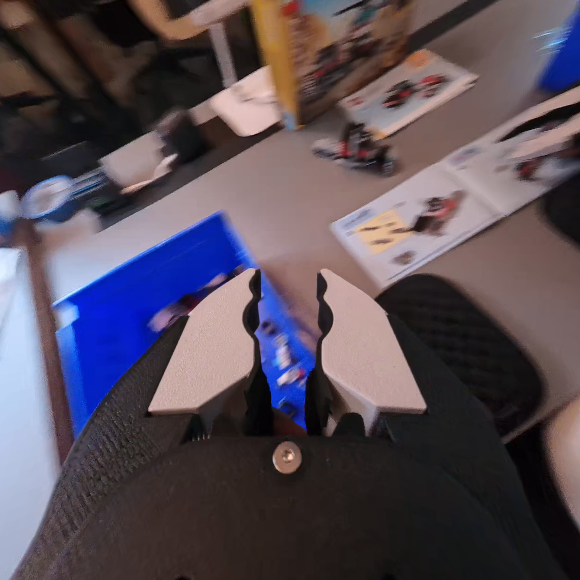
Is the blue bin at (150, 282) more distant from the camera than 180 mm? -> Yes
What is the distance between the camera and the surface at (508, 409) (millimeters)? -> 244 mm
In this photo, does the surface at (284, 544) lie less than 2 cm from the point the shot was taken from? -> No
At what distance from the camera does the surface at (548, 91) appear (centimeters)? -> 39.6 cm
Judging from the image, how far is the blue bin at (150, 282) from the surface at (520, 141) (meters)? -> 0.569 m
